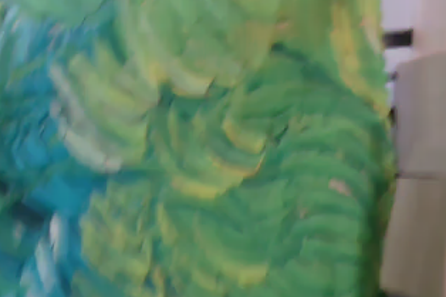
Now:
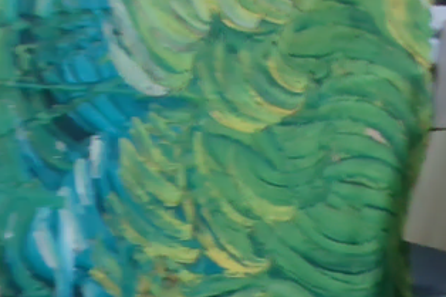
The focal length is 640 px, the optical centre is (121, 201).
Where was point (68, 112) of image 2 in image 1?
[22, 199]
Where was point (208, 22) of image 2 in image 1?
[156, 91]
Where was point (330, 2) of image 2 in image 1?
[279, 58]
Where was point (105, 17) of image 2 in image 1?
[51, 98]
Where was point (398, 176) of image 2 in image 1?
[367, 226]
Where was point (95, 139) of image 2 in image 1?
[54, 223]
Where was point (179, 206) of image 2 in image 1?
[148, 279]
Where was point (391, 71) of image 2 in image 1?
[348, 121]
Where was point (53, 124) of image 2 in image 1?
[7, 212]
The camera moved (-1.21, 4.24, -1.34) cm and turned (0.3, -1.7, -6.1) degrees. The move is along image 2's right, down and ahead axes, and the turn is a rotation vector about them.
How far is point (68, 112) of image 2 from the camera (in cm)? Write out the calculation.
Match in image 1: (22, 199)
Lens distortion: small
Corrected for the turn = (22, 199) rotated by (-0.3, 1.7, 6.1) degrees = (42, 193)
Parallax in y = 193 - 112 = 81 px
Pixels from centre = 193 - 201 = -8 px
Depth = (focal length · move down - pixels from centre · move ahead) / parallax = (640 · 4.24 - (-8) · (-1.34)) / 81 = (2713.6 - 10.72) / 81 = 2702.88 / 81 = 33.4 cm
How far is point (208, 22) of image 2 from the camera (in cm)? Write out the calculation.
Match in image 1: (156, 91)
Lens distortion: small
Corrected for the turn = (156, 91) rotated by (-0.3, 1.7, 6.1) degrees = (186, 100)
Parallax in y = 100 - 22 = 78 px
Pixels from centre = 100 - 201 = -101 px
Depth = (focal length · move down - pixels from centre · move ahead) / parallax = (640 · 4.24 - (-101) · (-1.34)) / 78 = (2713.6 - 135.34) / 78 = 2578.26 / 78 = 33.1 cm
